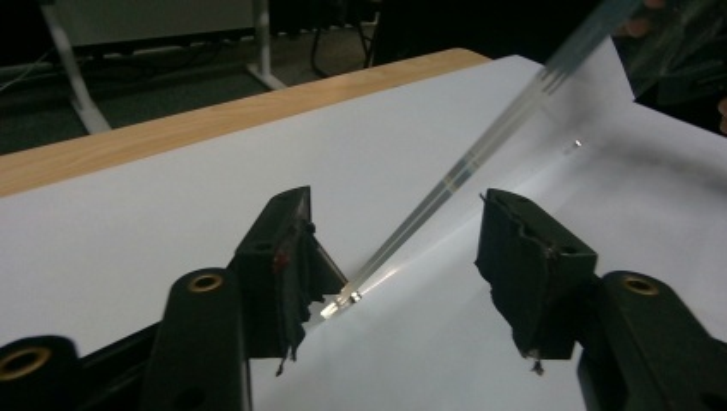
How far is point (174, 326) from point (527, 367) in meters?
0.195

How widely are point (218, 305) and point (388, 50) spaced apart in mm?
1607

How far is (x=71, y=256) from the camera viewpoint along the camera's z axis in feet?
0.703

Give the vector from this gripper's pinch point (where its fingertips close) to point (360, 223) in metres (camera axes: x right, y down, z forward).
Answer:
(-0.012, 0.005, 0.154)

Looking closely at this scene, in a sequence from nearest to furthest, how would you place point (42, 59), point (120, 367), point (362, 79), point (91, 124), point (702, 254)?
point (120, 367) → point (702, 254) → point (362, 79) → point (91, 124) → point (42, 59)

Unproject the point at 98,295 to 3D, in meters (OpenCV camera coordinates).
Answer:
(-0.142, 0.048, 0.198)

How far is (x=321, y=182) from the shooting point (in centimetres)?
29.7

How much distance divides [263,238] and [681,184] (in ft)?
1.487

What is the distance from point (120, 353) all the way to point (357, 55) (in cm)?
247.5

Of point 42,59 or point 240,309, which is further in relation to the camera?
point 42,59

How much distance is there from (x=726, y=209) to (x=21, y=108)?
198.6 cm

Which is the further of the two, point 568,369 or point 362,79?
point 362,79

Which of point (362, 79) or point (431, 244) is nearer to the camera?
point (431, 244)

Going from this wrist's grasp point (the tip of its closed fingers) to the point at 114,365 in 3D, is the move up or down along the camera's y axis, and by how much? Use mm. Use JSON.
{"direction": "down", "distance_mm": 19}

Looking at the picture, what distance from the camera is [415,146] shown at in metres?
0.357

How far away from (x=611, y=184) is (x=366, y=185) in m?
0.241

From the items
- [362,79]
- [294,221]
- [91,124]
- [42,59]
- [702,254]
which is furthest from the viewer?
[42,59]

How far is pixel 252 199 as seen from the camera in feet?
0.888

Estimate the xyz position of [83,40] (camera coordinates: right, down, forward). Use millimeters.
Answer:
(-1045, -618, 1375)

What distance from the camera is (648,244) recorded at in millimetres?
293

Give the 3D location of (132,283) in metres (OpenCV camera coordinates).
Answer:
(-0.129, 0.043, 0.207)

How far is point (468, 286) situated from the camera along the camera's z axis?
23.6cm

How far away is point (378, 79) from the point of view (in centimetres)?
51.5

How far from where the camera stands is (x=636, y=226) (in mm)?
308

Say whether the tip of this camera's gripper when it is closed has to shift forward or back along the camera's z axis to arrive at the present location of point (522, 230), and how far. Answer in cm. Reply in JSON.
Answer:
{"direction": "back", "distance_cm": 3.3}

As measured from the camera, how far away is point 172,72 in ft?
6.024

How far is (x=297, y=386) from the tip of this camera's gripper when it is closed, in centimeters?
10.9
